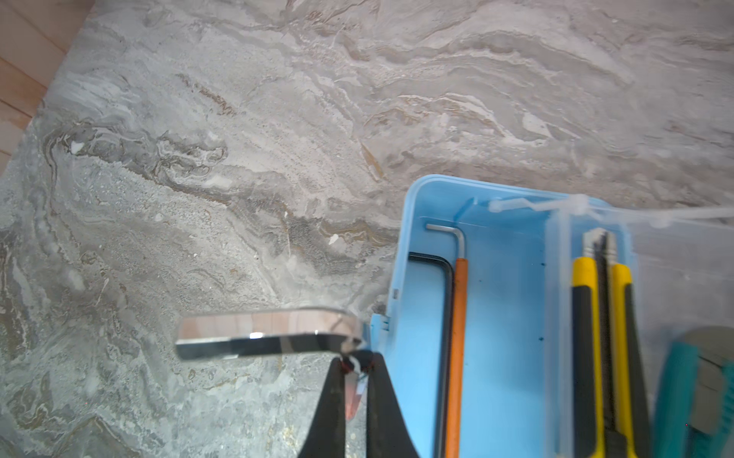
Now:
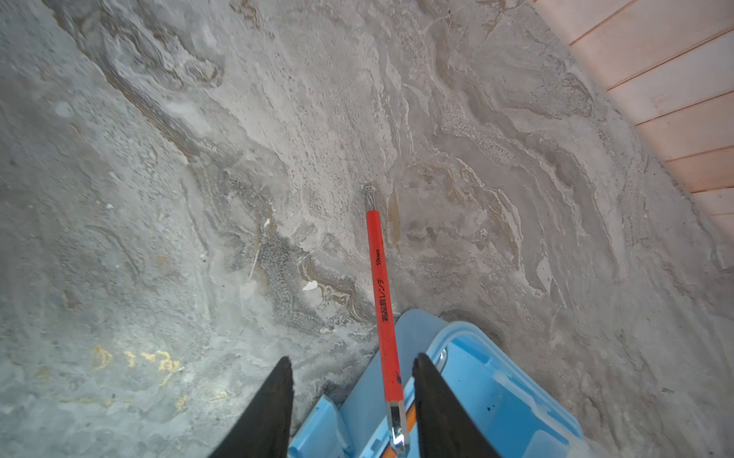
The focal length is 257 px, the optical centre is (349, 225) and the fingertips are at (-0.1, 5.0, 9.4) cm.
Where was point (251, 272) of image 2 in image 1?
[289, 251]
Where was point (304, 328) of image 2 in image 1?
[342, 270]
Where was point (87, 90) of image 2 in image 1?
[166, 201]
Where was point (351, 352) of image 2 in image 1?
[389, 272]
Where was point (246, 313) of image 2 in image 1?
[297, 279]
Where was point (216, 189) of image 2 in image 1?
[247, 212]
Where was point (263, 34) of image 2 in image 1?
[240, 115]
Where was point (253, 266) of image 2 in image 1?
[288, 246]
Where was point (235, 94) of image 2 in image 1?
[237, 154]
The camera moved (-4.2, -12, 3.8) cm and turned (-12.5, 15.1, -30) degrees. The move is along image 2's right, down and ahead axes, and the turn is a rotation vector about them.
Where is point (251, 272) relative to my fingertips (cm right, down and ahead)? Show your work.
In image 1: (289, 251)
Lens distortion: small
Without the rotation = (289, 251) rotated by (12.5, -15.1, 30) degrees = (222, 140)
Parallax in y = 140 - 272 = -132 px
Pixels from centre = 140 - 225 = -85 px
Depth = (focal length · move down - pixels from centre · move ahead) / parallax = (257 · (-12) - (-85) · 3.8) / (-132) = (-3084 - (-323)) / (-132) = -2761 / (-132) = 20.9 cm
Right of the camera ≈ -8.0 cm
Down from the camera ≈ 3.6 cm
From the fingertips = (right, down, depth) - fingertips = (-8.0, 3.6, 20.9) - (-0.1, 5.0, 9.4) = (-7.9, -1.4, 11.5) cm
Between the fingers? no
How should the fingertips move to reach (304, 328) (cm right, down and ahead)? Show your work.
In image 1: (342, 270)
Lens distortion: small
Without the rotation = (342, 270) rotated by (12.5, -15.1, 30) degrees = (267, 189)
Parallax in y = 189 - 328 = -139 px
Pixels from centre = 189 - 225 = -36 px
Depth = (focal length · move down - pixels from centre · move ahead) / parallax = (257 · (-12) - (-36) · 3.8) / (-139) = (-3084 - (-136.8)) / (-139) = -2947.2 / (-139) = 21.2 cm
Right of the camera ≈ -3.7 cm
Down from the camera ≈ 8.0 cm
From the fingertips = (right, down, depth) - fingertips = (-3.7, 8.0, 21.2) - (-0.1, 5.0, 9.4) = (-3.6, 3.0, 11.8) cm
Between the fingers? no
